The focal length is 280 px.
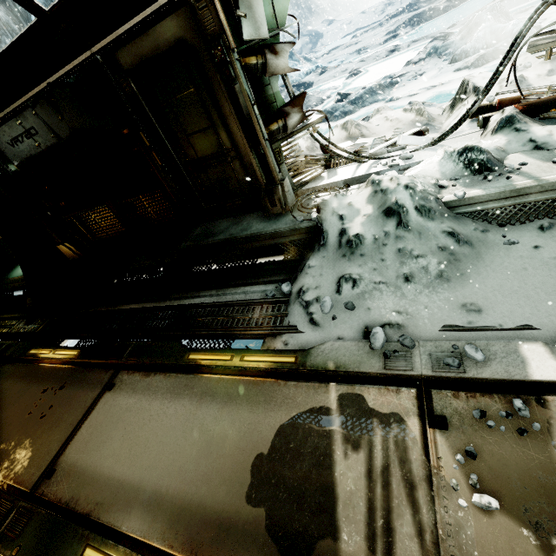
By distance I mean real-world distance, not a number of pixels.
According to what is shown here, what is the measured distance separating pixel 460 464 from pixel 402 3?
82838 millimetres

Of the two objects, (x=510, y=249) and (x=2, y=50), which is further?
(x=2, y=50)

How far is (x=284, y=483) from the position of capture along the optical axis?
2043 millimetres

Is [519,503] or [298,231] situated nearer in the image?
[519,503]

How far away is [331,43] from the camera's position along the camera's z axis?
2409 inches

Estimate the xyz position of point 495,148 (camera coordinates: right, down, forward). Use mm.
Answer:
(2644, -1578, 3377)

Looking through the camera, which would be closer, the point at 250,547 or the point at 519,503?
the point at 519,503

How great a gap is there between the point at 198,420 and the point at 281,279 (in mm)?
1977

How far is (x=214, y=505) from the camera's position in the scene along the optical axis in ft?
6.90

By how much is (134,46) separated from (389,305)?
454cm

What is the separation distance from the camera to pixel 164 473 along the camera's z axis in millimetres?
2420

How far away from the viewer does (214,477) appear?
2.25 metres

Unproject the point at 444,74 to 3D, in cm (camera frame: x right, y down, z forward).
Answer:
(651, -797, 1088)

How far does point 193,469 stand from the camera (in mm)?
2359

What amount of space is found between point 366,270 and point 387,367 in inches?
42.7

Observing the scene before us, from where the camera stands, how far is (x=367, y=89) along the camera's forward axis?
11906 millimetres

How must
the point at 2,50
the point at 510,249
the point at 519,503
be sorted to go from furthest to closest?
the point at 2,50 > the point at 510,249 > the point at 519,503

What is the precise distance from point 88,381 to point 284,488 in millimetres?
3109

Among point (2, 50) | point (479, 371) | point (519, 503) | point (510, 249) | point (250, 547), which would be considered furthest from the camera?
point (2, 50)

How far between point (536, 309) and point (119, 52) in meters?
5.56

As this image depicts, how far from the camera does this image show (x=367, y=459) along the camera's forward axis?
197cm

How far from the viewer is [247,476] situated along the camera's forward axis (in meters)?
2.17

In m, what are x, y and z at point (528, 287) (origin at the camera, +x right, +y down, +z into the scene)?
(2.19, 0.09, 2.42)
